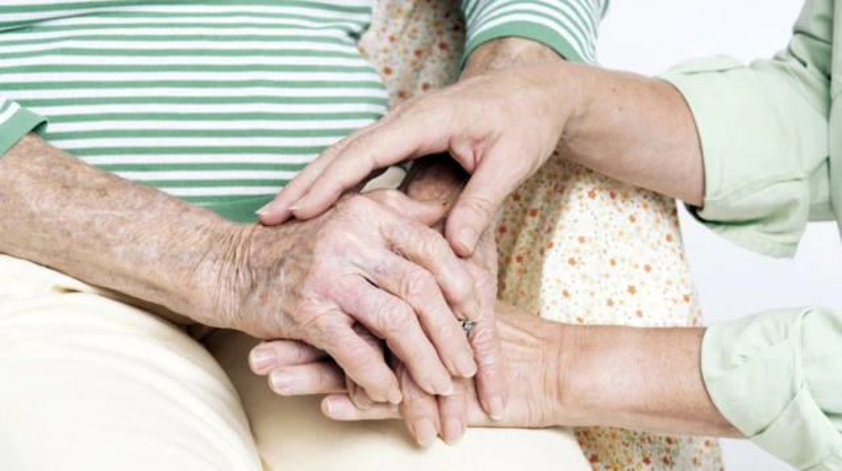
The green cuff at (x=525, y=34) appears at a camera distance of 1115mm.
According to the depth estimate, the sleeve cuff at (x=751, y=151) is 1073mm from the camera.
